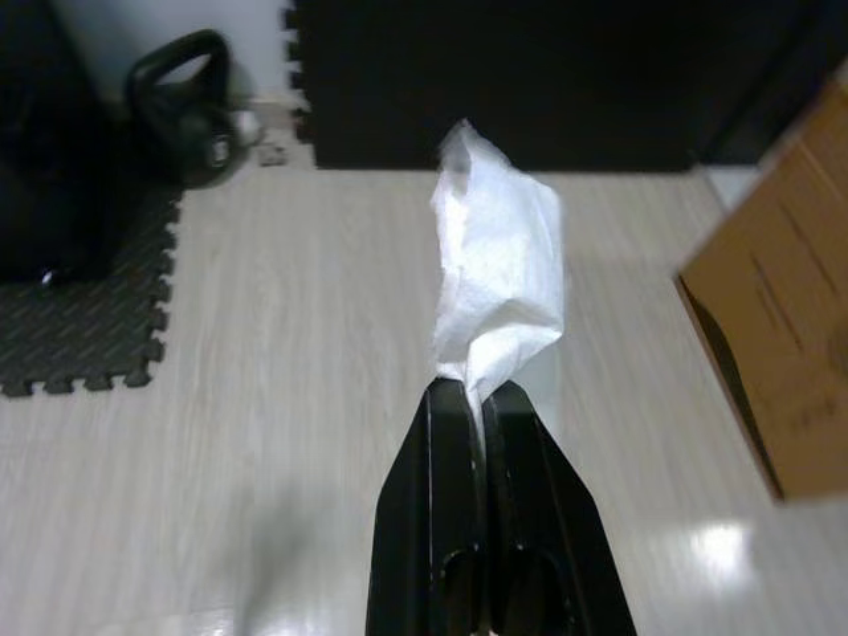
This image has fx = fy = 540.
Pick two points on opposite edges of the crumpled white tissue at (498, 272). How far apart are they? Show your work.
Real size ≈ 2.4 cm
Edge pixels: (443, 273), (564, 272)
Apparent size = √((564 - 443)² + (273 - 272)²) = 121 px
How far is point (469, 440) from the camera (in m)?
0.08
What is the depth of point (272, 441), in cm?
73.6
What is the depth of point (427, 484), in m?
0.07
